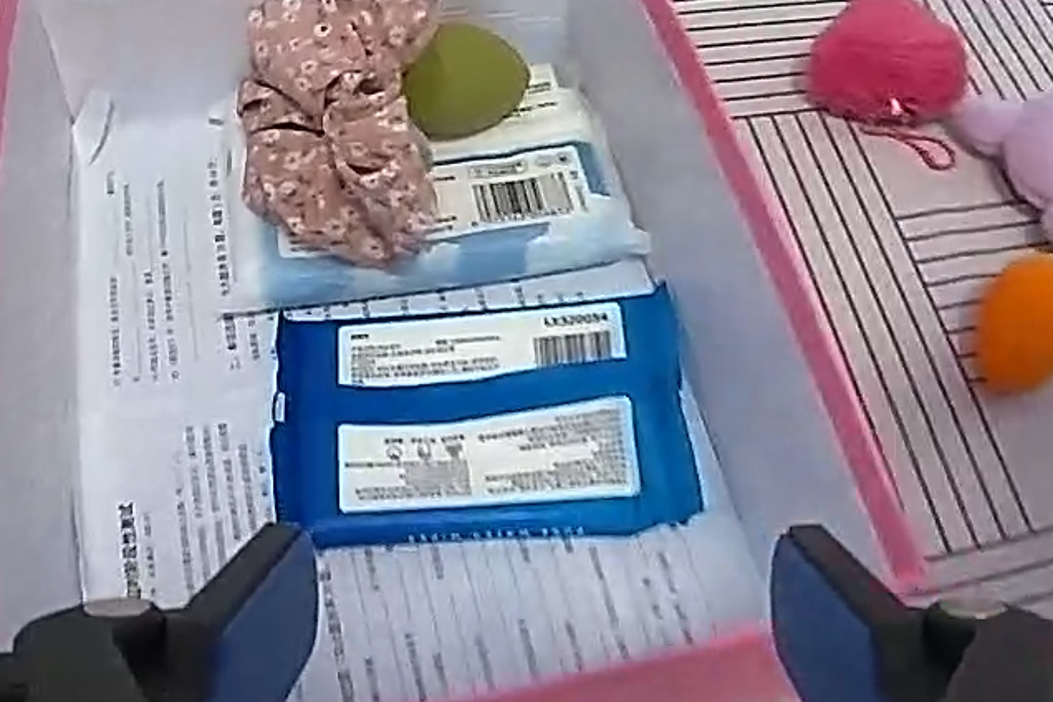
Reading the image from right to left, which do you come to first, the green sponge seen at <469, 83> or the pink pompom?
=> the pink pompom
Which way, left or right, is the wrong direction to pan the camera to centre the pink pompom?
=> left
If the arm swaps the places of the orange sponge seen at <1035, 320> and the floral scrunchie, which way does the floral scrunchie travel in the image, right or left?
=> right
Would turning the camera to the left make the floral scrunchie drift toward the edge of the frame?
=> no
